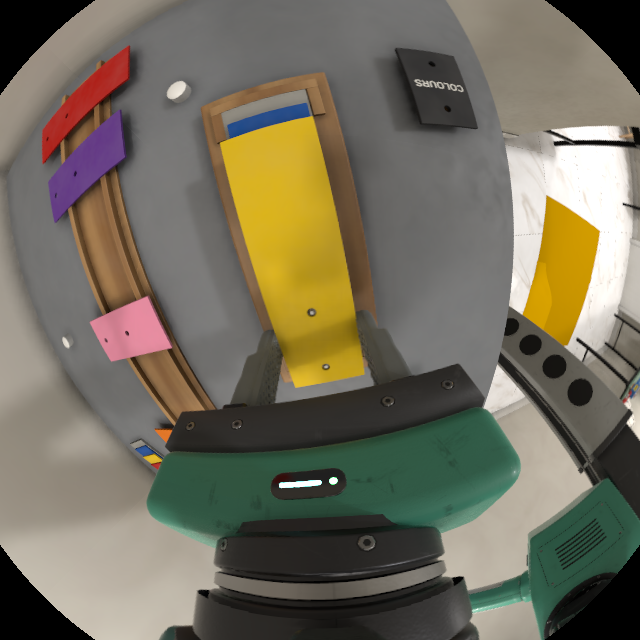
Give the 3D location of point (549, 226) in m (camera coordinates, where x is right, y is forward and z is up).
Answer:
(1.405, 0.868, 0.572)

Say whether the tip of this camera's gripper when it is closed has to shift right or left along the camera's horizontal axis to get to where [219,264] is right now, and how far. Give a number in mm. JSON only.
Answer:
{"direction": "left", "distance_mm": 81}

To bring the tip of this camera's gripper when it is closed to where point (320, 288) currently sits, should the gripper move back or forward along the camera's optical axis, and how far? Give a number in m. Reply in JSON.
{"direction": "back", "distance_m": 0.021}

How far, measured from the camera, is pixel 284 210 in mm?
121

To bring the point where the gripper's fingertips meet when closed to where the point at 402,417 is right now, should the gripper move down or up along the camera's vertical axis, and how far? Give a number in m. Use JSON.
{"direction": "down", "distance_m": 0.019}

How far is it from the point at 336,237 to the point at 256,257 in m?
0.048

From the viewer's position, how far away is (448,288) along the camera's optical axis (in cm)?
19.4

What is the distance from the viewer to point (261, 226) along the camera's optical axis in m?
0.125

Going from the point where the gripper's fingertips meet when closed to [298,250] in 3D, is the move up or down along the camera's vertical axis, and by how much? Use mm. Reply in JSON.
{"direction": "up", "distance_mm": 49}

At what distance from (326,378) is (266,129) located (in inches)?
6.78

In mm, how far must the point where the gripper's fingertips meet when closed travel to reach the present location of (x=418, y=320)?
103

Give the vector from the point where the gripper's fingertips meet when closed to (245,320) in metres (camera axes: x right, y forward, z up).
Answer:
(-0.064, 0.036, 0.008)

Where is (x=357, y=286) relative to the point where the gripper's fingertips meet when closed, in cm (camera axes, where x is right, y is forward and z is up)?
(3.0, 1.2, 3.4)

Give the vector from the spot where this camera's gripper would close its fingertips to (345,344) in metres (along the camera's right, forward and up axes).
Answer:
(0.019, -0.003, -0.008)

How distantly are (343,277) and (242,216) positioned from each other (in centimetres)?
7.0

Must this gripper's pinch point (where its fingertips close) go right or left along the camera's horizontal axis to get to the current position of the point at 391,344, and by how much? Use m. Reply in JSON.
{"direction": "right", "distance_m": 0.038}

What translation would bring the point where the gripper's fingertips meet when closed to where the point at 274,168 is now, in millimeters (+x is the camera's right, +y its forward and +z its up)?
(-24, -55, 92)

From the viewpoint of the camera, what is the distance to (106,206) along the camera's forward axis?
13.1cm

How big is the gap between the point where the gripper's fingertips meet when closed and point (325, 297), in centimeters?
3.0

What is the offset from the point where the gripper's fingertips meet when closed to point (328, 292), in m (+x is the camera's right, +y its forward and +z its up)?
(0.007, -0.020, 0.026)
